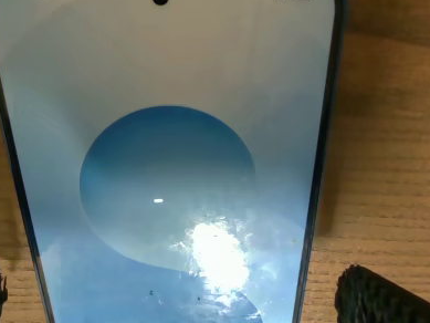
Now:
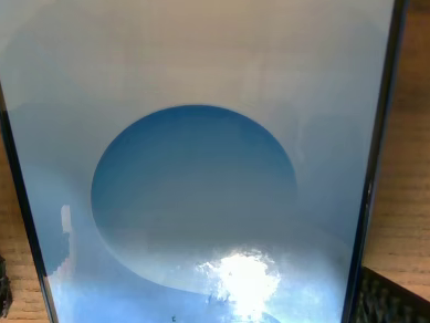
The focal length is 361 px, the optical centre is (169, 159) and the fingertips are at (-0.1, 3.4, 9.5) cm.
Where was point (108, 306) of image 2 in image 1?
[93, 282]
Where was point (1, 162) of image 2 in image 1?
out of view
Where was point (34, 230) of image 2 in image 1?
[29, 215]
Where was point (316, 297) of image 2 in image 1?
[274, 272]
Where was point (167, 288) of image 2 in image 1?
[145, 265]
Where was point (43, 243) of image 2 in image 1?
[36, 227]
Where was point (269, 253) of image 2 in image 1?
[234, 234]
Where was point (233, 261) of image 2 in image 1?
[203, 241]
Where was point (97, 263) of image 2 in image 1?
[84, 244]
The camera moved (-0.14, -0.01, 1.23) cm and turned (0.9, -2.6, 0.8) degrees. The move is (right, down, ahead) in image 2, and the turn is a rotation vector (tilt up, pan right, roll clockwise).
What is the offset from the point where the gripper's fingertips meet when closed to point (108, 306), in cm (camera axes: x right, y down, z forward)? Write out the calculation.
Match in image 1: (93, 282)
Lens distortion: small
With the camera's turn undone = (93, 282) rotated by (-0.9, 2.6, -0.8) degrees = (111, 288)
Parallax in y = 288 - 306 = -18 px
Pixels from centre = 288 - 159 = 129 px
Depth = (focal length * move down - pixels from centre * move ahead) / parallax = (361 * (-0.01) - 129 * 1.23) / (-18) = (-3.61 - 158.67) / (-18) = -162.28 / (-18) = 9.0 cm
Right of the camera = (x - centre x) * depth / focal length = (108 - 169) * 9.0 / 361 = -1.5 cm
Down from the camera = (y - centre y) * depth / focal length = (306 - 159) * 9.0 / 361 = 3.7 cm
From the fingertips = (right, down, depth) - fingertips = (-1.5, 3.7, 9.0) - (-0.1, 3.4, 9.5) = (-1.4, 0.3, -0.5) cm
Between the fingers? yes
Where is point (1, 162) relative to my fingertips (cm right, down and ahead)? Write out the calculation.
Match in image 1: out of view, so can't triangulate
Depth ≈ 8.4 cm
Right of the camera = (x - centre x) * depth / focal length = (1 - 169) * 8.4 / 361 = -3.9 cm
Down from the camera = (y - centre y) * depth / focal length = (162 - 159) * 8.4 / 361 = 0.1 cm
From the fingertips = (right, down, depth) - fingertips = (-3.9, 0.1, 8.4) - (-0.1, 3.4, 9.5) = (-3.8, -3.3, -1.1) cm
Between the fingers? no
